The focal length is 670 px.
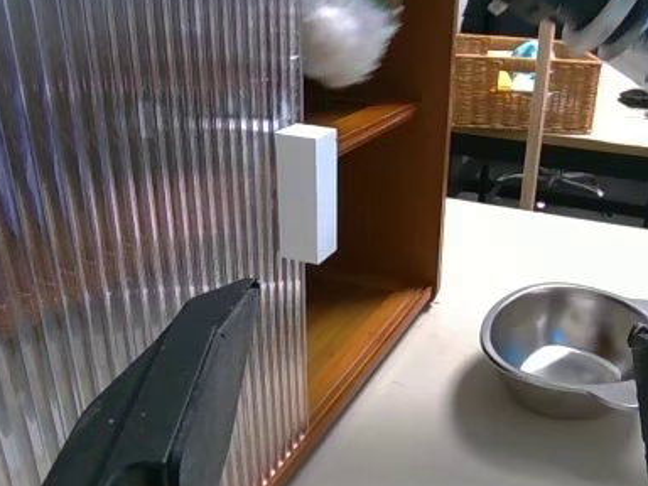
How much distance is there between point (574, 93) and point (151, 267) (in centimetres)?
86.6

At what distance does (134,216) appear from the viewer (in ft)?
0.72

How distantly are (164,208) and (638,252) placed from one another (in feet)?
1.75

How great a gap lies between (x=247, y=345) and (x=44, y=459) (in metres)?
0.13

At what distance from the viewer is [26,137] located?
0.590 ft

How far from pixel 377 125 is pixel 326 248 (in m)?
0.12

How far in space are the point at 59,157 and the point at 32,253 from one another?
0.03 meters

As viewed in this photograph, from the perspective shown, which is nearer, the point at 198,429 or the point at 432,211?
the point at 198,429

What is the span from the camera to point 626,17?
1.103ft

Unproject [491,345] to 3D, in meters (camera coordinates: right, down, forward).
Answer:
(0.107, 0.065, 0.413)

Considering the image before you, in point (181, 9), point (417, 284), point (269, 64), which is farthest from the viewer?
point (417, 284)

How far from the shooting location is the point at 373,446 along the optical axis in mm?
377

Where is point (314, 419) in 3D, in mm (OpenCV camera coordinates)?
(-5, 98, 367)

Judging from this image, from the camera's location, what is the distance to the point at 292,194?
288mm

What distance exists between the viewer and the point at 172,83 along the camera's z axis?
0.736 feet

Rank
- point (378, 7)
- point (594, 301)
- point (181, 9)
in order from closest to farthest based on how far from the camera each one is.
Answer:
point (181, 9), point (378, 7), point (594, 301)

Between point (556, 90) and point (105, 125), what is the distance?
872 mm

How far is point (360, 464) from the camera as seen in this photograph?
14.27 inches

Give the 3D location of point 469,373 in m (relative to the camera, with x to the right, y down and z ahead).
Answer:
(0.099, 0.089, 0.439)

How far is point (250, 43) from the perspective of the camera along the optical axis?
25.8 centimetres

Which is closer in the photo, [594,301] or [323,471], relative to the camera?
[323,471]

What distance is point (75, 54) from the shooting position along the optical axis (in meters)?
0.19

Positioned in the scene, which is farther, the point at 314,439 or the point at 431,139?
the point at 431,139
